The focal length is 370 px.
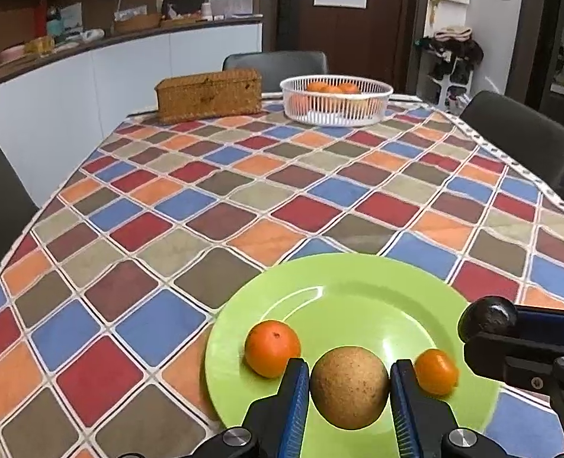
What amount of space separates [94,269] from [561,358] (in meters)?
0.424

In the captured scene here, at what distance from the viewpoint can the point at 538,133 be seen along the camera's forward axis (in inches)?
22.89

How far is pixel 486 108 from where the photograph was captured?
0.749 meters

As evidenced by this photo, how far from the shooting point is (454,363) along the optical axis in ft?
0.782

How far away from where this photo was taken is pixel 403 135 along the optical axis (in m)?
0.722

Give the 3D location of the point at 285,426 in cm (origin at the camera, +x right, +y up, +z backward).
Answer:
(-0.1, -4.8, -8.1)

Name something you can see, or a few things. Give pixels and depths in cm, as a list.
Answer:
- round brown fruit (351, 387): 10.3 cm
- white basket (335, 99): 72.9 cm
- green plate (353, 307): 30.3 cm
- wicker box (208, 95): 81.9 cm

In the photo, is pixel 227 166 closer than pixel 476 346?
No

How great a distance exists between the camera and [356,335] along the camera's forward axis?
0.912ft

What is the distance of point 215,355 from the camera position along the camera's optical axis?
0.825ft

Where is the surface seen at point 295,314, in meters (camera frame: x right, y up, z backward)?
(0.011, -0.071, -0.298)

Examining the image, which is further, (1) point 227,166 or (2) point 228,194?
(1) point 227,166

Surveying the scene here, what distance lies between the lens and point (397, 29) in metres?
2.076

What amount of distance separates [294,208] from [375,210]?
103 millimetres

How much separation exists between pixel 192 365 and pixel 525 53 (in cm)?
198.6

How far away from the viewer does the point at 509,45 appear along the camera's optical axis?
1.479 meters

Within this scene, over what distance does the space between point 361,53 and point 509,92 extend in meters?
0.992

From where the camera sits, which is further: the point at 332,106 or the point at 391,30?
the point at 391,30
